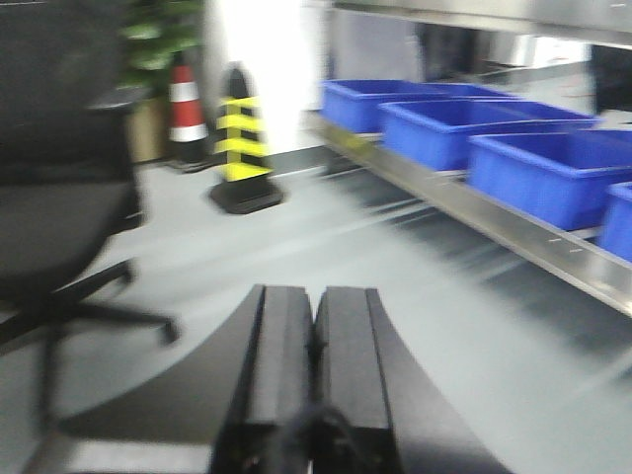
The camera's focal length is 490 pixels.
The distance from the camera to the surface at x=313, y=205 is 2.25 metres.
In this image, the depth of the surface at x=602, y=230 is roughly 1.12 metres.
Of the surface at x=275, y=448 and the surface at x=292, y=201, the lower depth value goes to the surface at x=275, y=448.
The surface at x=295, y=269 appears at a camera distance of 1.76 metres.
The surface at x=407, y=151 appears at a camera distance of 1.65 metres.
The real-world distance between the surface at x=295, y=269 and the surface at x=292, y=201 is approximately 0.59 metres.
